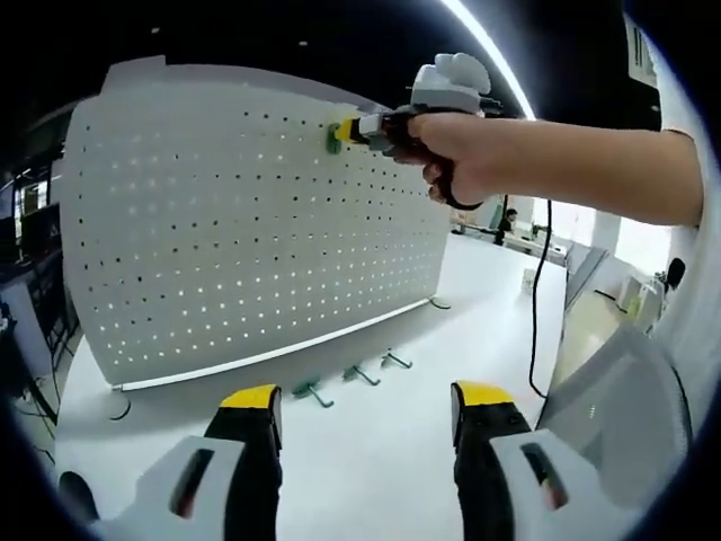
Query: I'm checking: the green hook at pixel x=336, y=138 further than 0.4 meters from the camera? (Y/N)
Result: N
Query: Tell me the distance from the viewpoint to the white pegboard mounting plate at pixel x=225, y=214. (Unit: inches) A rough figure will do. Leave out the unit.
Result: 9
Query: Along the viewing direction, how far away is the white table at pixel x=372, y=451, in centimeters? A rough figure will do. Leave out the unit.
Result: 21
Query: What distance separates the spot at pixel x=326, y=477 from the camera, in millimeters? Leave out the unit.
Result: 168
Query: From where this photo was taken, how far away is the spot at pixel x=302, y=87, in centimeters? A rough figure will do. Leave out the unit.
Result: 225
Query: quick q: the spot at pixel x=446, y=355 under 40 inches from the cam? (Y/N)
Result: Y
